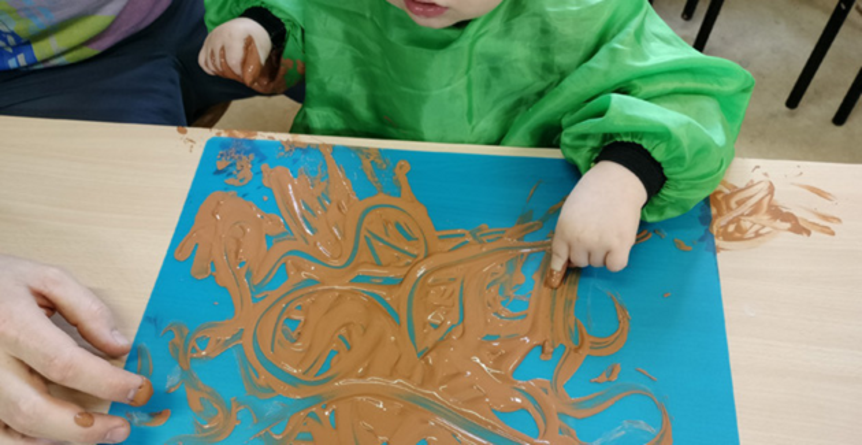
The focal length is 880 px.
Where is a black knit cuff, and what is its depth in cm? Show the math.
Position in the image: (636, 164)
Edges: (608, 144), (664, 184)
Apparent size = sqrt((664 - 608)**2 + (184 - 144)**2) = 69 px
Real size ~ 5.5 cm
Distance = focal length * real size / apparent size = 880 * 5.5 / 69 = 70.1 cm
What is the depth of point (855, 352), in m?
0.65
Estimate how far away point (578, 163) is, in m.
0.74
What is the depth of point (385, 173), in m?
0.78
